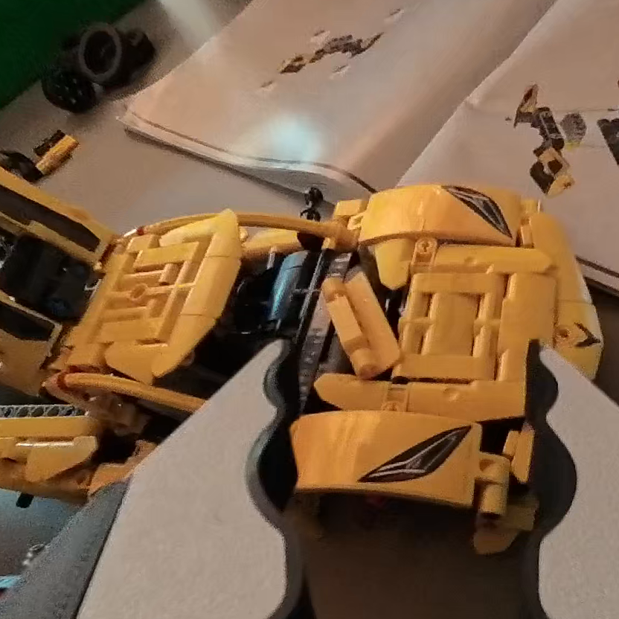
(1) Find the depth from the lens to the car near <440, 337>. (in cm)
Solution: About 18.0 cm
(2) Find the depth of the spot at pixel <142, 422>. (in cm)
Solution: About 22.1 cm
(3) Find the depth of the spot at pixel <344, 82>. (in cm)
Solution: About 36.7 cm
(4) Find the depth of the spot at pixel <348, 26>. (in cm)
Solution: About 41.8 cm
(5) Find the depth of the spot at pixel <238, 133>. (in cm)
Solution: About 39.8 cm
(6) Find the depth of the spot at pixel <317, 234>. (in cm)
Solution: About 22.8 cm
